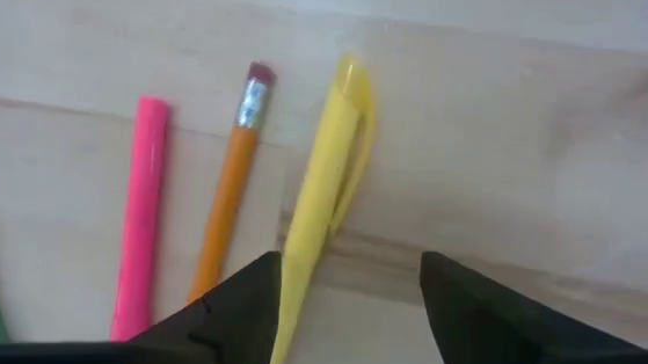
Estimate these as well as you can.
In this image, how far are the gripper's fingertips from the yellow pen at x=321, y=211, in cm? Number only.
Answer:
2.2
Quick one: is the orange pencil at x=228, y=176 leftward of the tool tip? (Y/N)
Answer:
Y.
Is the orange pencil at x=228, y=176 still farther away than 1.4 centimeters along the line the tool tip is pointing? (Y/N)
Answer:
Y.
